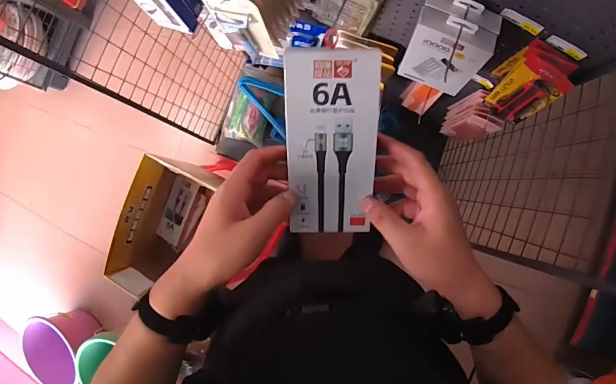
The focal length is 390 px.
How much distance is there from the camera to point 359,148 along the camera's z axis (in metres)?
0.341

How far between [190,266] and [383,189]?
0.655 feet

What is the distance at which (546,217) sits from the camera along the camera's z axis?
49.1cm

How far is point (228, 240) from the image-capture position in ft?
1.064

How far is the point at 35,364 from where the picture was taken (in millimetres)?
1160

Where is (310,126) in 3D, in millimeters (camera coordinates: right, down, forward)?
(2, -57, 332)

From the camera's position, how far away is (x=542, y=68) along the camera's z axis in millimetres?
442

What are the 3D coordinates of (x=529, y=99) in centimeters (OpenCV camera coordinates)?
(34.4, -14.6, 51.5)

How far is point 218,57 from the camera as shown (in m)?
1.077

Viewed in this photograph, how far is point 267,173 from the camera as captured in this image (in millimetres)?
390

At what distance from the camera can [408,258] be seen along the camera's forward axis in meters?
0.329

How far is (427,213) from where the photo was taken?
1.076 feet

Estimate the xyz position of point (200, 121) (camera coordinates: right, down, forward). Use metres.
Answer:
(-0.338, -0.222, 1.167)
